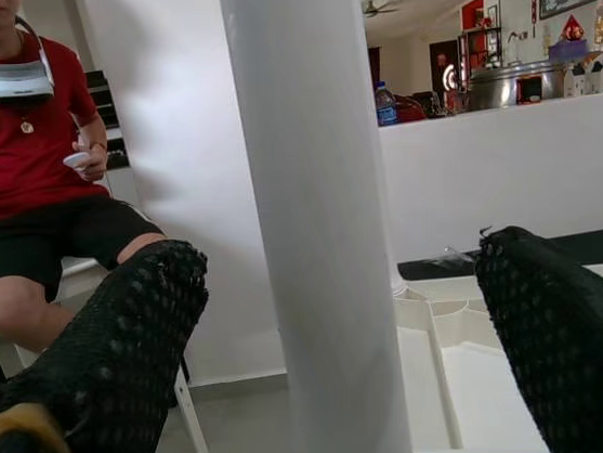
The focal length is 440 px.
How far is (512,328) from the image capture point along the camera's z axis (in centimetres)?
8.5

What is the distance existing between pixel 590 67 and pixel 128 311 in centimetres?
161.3

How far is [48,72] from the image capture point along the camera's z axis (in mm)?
1084

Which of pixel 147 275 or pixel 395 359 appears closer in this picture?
pixel 147 275

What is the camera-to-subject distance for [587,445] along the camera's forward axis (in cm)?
6.5

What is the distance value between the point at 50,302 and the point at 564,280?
1086mm

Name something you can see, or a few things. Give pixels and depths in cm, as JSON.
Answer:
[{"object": "red shirt", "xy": [26, 158], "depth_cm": 106.7}]

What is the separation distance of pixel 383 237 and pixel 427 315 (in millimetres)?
346

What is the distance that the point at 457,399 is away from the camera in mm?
327

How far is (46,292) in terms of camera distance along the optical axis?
3.109 feet

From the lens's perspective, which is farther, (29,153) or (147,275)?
(29,153)

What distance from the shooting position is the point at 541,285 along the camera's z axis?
76mm

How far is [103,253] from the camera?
40.21 inches

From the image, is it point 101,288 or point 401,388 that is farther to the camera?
point 401,388

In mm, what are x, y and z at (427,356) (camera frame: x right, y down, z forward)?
(106, 109, 370)

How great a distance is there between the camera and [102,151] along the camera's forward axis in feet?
3.800

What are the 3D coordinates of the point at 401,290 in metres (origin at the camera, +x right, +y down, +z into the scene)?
(0.110, 0.072, 0.490)
